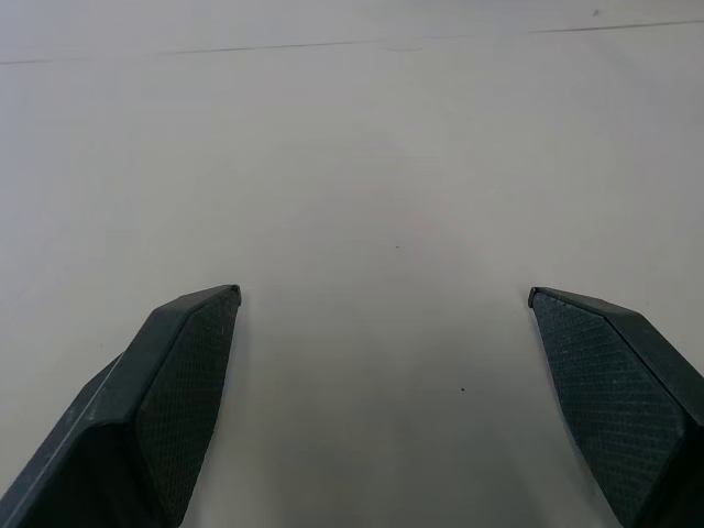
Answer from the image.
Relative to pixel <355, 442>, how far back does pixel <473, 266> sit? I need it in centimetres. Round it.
3
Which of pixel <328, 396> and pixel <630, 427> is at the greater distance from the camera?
pixel <328, 396>
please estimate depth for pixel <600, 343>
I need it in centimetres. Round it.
7
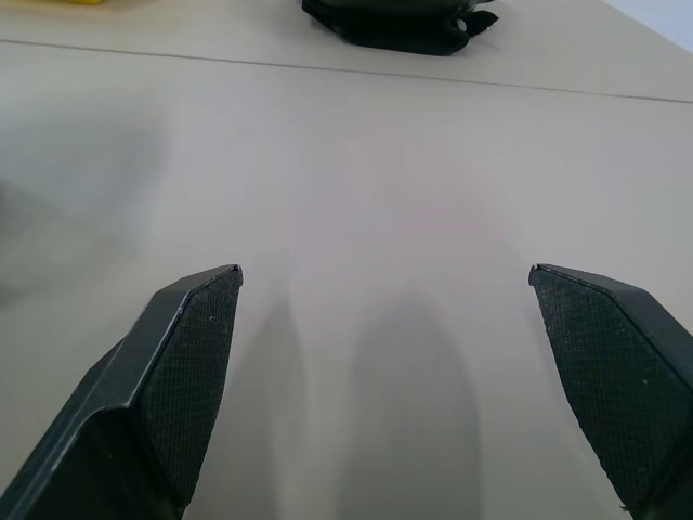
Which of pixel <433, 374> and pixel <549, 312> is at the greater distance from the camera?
pixel <433, 374>
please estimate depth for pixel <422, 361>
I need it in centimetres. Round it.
12
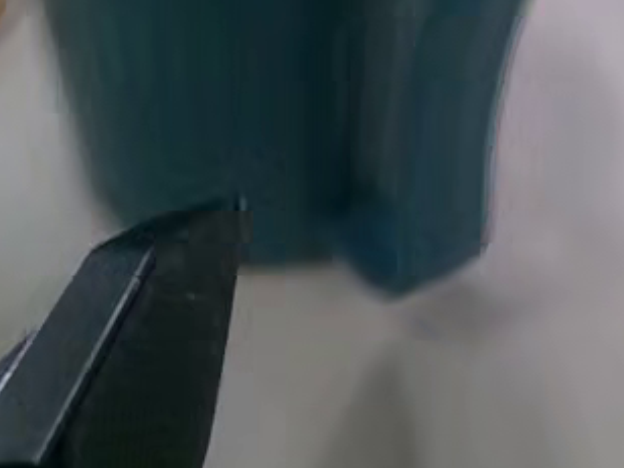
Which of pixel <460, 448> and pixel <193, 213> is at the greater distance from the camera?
pixel <460, 448>
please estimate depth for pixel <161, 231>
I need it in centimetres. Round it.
8
